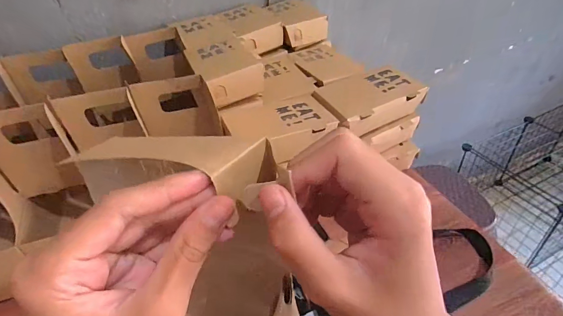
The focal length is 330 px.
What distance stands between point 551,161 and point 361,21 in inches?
57.04

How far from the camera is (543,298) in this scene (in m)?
0.394

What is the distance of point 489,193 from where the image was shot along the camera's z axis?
1528mm

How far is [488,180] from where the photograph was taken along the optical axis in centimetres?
152.8

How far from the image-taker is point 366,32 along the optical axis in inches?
34.41

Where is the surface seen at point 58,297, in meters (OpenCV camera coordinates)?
(-0.086, 0.054, 0.129)

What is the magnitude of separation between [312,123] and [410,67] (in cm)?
77.5

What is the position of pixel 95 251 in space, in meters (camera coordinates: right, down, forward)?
(-0.078, 0.039, 0.139)

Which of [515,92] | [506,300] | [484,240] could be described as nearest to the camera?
[506,300]

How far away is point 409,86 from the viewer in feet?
1.602

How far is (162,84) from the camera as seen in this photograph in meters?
0.438

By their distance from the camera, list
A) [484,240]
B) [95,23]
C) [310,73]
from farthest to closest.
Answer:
[95,23] → [310,73] → [484,240]

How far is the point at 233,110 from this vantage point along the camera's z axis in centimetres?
48.0

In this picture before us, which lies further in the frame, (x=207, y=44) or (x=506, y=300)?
(x=207, y=44)

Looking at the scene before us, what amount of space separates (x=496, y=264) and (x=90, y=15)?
78.4cm

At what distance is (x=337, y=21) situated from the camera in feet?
2.748

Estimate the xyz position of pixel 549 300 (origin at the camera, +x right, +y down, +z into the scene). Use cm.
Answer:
(31.5, 16.8, 39.1)

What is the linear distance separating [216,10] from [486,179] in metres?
1.425

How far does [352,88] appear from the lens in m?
0.507

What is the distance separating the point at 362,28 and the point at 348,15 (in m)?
0.055

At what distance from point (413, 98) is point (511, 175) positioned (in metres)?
1.359

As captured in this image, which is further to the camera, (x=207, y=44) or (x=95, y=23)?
(x=95, y=23)

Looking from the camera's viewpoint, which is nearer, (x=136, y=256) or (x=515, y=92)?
(x=136, y=256)
